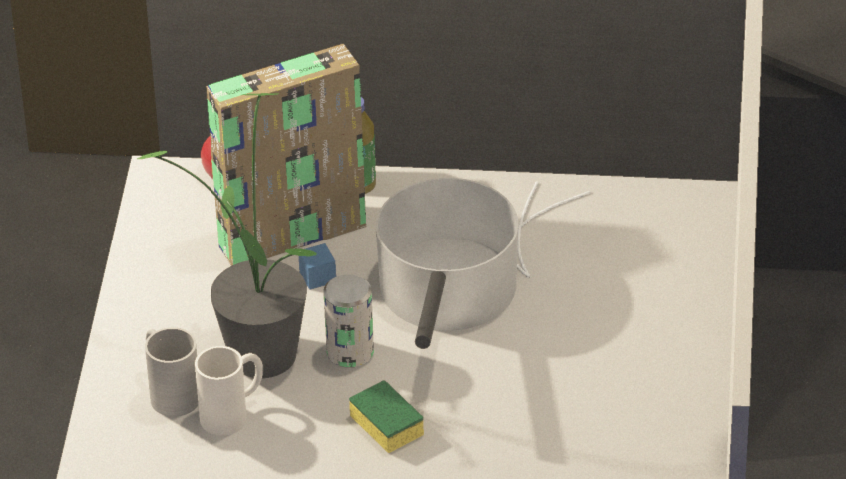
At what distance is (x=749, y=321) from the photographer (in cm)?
430.9

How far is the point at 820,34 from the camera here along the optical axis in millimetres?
6109

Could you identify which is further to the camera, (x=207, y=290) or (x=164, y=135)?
(x=164, y=135)

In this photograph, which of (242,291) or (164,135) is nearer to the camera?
(242,291)

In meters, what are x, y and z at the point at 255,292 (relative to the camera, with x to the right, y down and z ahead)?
(-0.229, 0.073, 4.912)

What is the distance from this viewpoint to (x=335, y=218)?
5152 mm

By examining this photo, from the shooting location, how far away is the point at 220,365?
4.87 meters

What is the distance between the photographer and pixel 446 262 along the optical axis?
5.12m

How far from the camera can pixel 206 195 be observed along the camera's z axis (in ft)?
17.23

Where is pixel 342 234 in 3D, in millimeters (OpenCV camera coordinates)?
(-116, -8, 5178)

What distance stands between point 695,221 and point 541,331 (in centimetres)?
32.4

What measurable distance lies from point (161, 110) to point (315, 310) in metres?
0.67

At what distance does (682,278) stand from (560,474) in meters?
0.43

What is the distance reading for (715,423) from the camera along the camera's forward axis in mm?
4873

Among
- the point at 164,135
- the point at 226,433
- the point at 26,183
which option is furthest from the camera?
the point at 26,183

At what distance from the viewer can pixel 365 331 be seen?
4932 mm

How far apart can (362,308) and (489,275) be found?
19.5 cm
